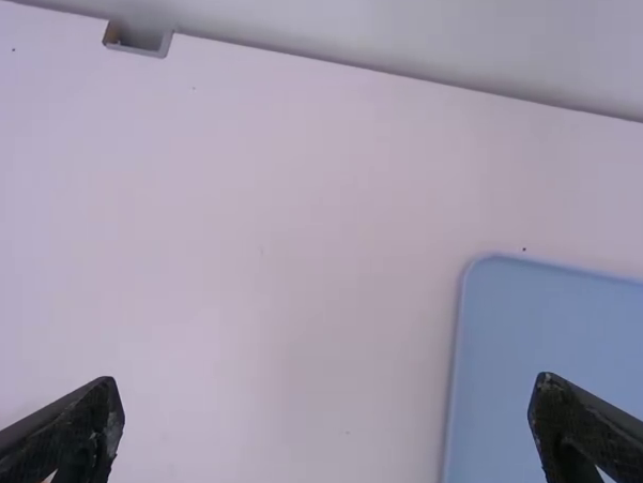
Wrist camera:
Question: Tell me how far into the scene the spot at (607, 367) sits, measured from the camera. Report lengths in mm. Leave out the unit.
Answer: 372

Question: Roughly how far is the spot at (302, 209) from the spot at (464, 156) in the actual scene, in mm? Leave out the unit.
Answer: 171

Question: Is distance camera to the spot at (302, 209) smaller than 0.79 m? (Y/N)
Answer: Y.

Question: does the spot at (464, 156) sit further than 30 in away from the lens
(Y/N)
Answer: N.

